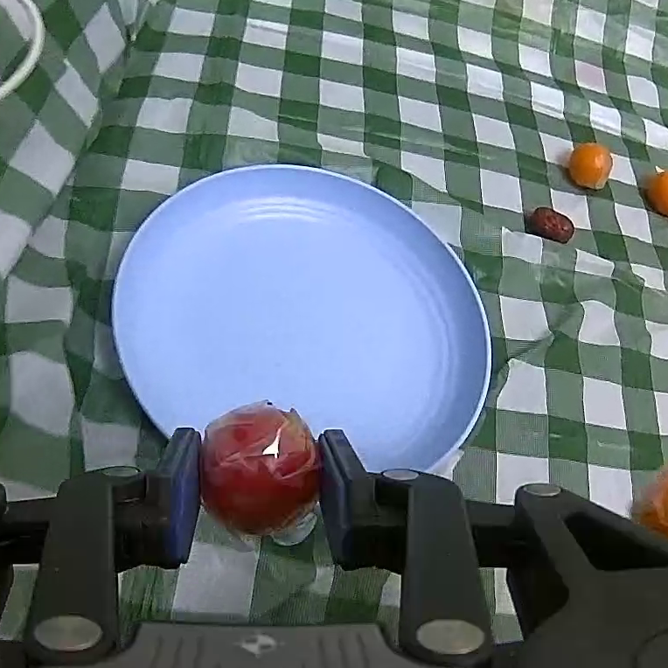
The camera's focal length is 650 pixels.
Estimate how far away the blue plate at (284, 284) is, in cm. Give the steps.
Real span ≈ 20.0 cm
Opposite edges: (116, 280), (489, 344)
Span in pixels = √((489 − 116)² + (344 − 280)²) = 378 px
Distance = focal length × real span ÷ span in pixels = 650 × 20.0 ÷ 378 = 34.4 cm
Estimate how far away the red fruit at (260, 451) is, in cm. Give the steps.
Real span ≈ 2.9 cm
Opposite edges: (260, 402), (260, 534)
Span in pixels = 534 − 402 = 132 px
Distance = focal length × real span ÷ span in pixels = 650 × 2.9 ÷ 132 = 14.3 cm
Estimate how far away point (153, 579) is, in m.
0.254
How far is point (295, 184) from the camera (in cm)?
38.0
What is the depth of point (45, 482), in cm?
22.9
